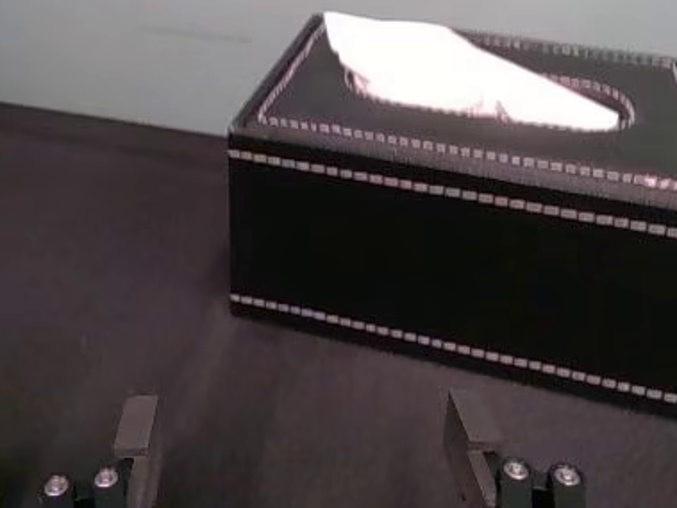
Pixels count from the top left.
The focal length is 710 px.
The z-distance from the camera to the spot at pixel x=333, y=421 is 27.7 cm.
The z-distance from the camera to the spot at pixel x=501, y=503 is 15.8 cm.
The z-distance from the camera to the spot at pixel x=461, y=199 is 25.0 cm.
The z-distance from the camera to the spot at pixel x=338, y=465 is 26.2 cm.
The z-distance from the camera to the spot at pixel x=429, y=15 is 61.7 cm.
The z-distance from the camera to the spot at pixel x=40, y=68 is 74.0 cm.
